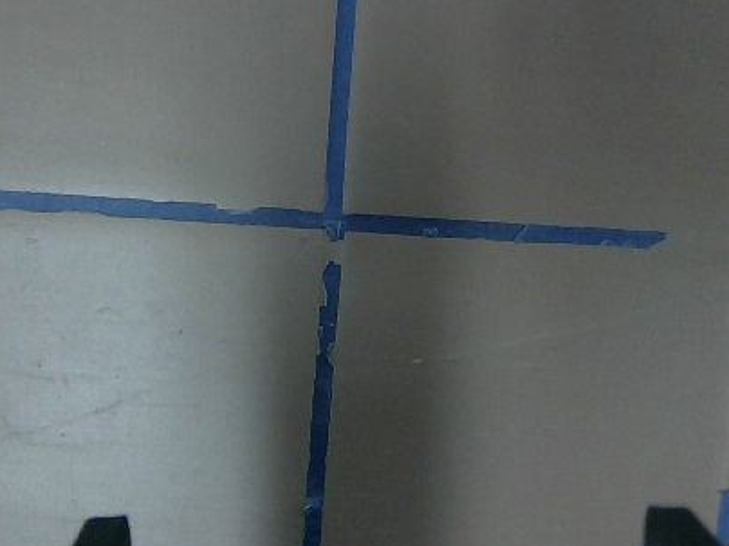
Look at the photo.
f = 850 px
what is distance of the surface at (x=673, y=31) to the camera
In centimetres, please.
45.2 centimetres.
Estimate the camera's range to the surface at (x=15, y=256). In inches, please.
17.0 inches.
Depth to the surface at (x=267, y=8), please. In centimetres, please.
42.4 centimetres.
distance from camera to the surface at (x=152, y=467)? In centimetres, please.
46.5 centimetres.
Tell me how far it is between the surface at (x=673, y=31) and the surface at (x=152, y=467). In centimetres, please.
36.8 centimetres.
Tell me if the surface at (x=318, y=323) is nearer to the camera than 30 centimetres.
No.
